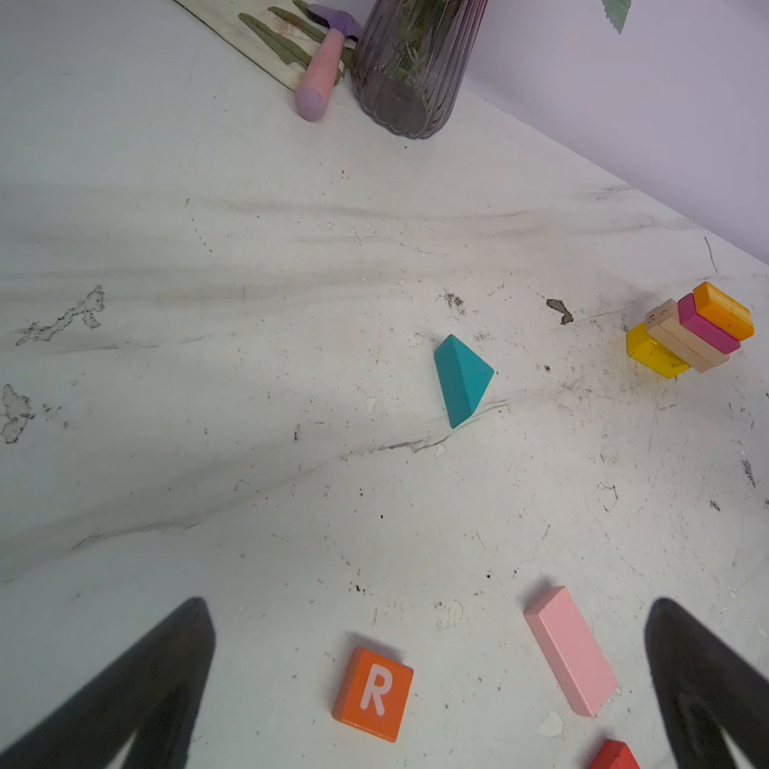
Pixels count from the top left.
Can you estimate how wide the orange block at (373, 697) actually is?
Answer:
0.032 metres
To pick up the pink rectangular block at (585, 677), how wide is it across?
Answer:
0.033 metres
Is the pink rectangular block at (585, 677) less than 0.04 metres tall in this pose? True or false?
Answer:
True
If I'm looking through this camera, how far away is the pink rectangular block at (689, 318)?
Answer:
0.390 metres
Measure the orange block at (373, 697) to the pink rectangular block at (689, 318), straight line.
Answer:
0.372 metres
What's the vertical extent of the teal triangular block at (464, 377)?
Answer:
0.031 metres
